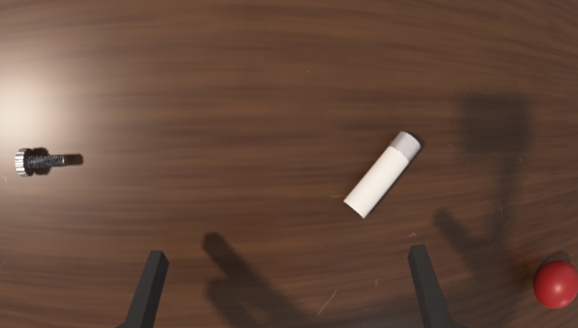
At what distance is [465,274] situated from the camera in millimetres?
208

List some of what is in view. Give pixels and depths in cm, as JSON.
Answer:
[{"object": "ball", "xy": [556, 283], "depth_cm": 19.6}, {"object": "battery", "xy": [382, 174], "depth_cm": 17.0}, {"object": "bolt", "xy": [31, 162], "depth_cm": 13.8}]

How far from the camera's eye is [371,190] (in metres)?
0.169

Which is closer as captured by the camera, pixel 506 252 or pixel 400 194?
pixel 400 194

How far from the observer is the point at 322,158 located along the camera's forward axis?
0.579ft

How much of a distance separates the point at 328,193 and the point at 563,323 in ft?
1.077

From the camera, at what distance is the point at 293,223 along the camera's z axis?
7.01 inches

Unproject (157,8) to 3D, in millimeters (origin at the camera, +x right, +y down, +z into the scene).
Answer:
(-68, -76, 150)

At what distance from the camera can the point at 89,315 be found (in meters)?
0.162

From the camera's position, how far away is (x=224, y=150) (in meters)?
0.166

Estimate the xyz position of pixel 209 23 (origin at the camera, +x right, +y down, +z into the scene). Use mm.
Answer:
(-41, -69, 156)

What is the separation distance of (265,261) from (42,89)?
0.151 meters

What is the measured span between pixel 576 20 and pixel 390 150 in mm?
241

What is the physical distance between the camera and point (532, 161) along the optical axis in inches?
8.27

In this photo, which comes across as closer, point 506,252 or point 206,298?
point 206,298

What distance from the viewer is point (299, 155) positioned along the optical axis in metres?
0.174

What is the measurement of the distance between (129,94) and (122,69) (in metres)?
0.013
